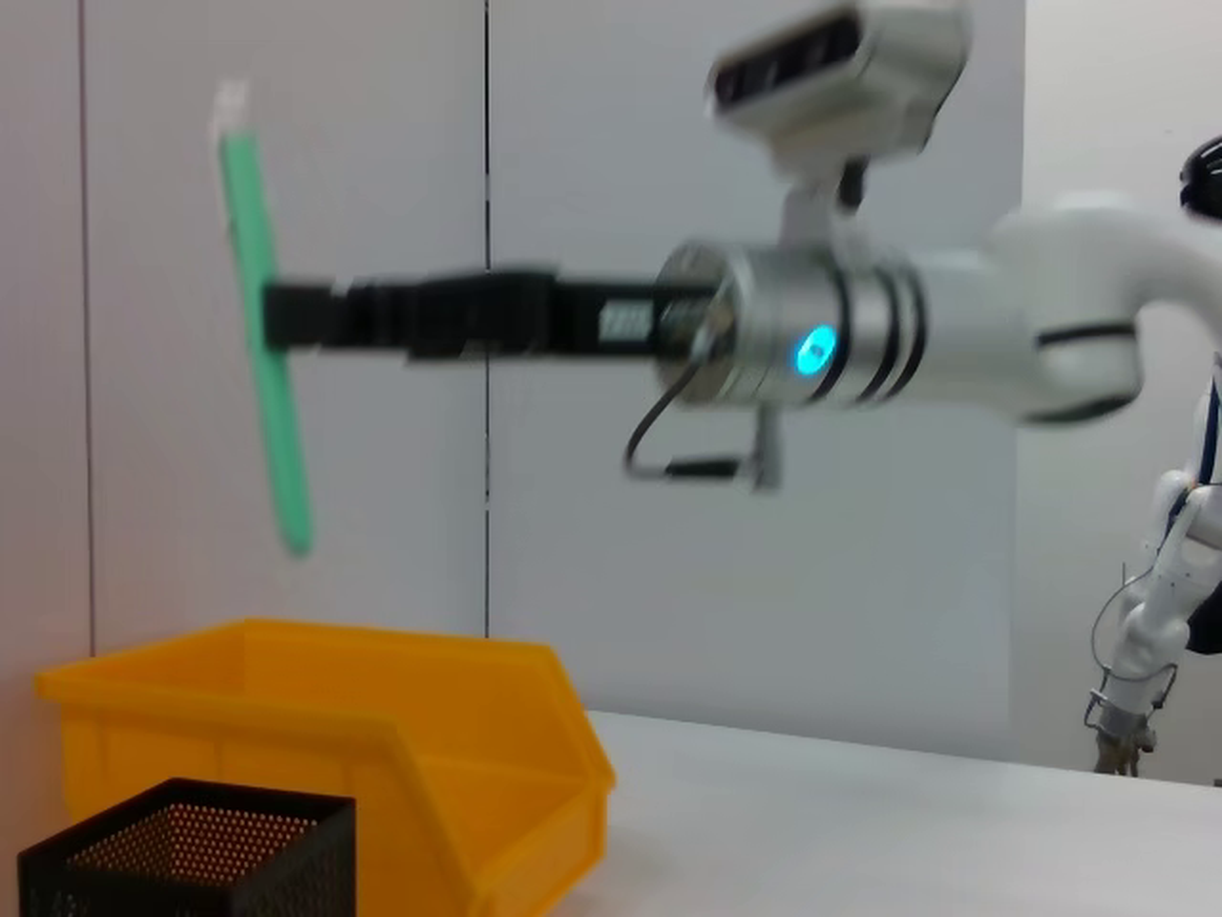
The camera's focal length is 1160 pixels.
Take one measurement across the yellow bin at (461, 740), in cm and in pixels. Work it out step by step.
Actual span ~ 23.2 cm
Opposite edges: (63, 747), (608, 793)
Span in the image = sqrt((608 - 63)**2 + (793 - 747)**2) = 547 px
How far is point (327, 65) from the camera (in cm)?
72.4
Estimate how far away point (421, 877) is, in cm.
42.7
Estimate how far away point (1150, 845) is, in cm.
61.5
